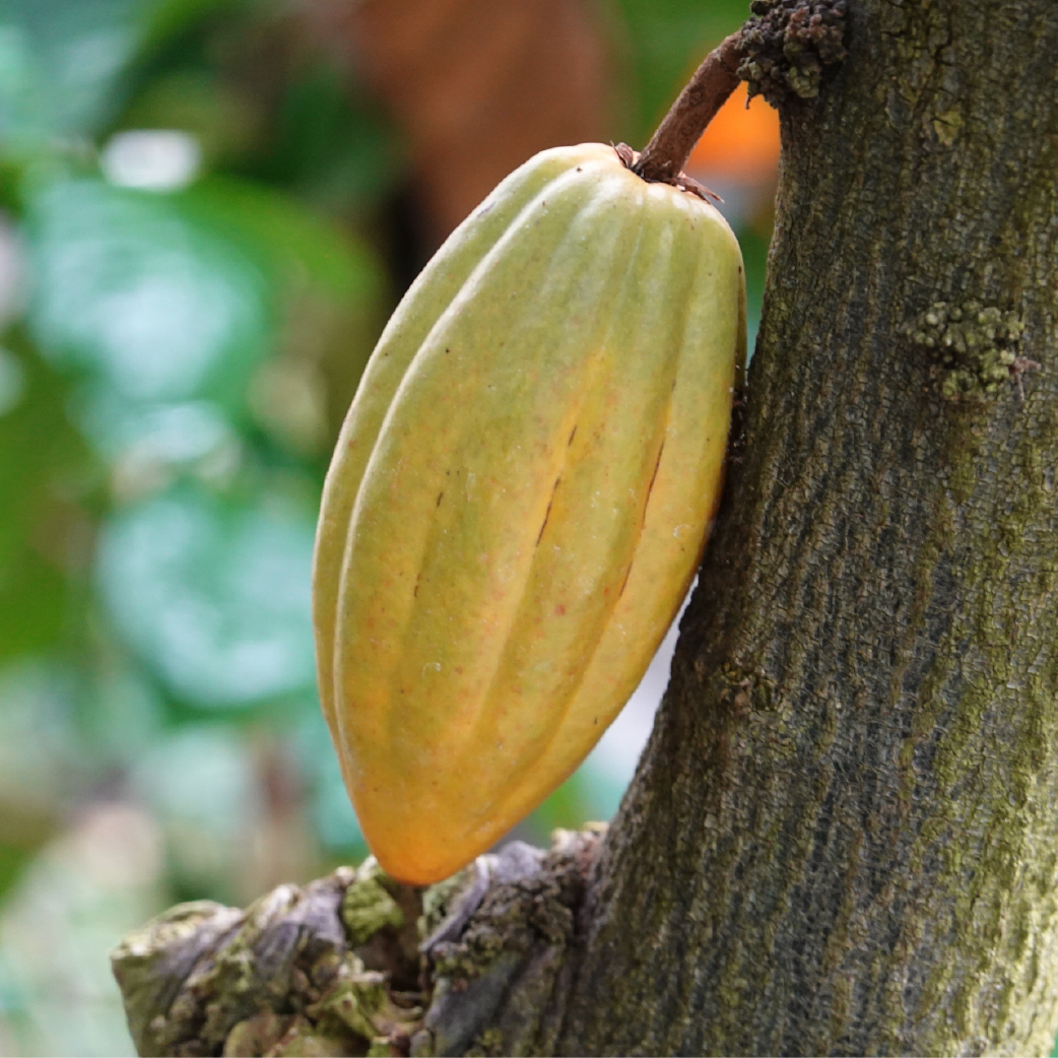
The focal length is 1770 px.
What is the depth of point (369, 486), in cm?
39.7
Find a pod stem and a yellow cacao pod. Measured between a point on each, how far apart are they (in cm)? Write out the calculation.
Pod stem: at (691, 114), depth ≈ 40.2 cm
Yellow cacao pod: at (520, 499), depth ≈ 38.1 cm
Difference across the image ≈ 9.6 cm
Depth difference = 40.2 - 38.1 = 2.1 cm
Straight-line distance = sqrt(difference across the image^2 + depth difference^2) = sqrt(9.6^2 + 2.1^2) = 9.8 cm
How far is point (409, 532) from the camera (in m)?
0.392
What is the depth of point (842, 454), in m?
0.380
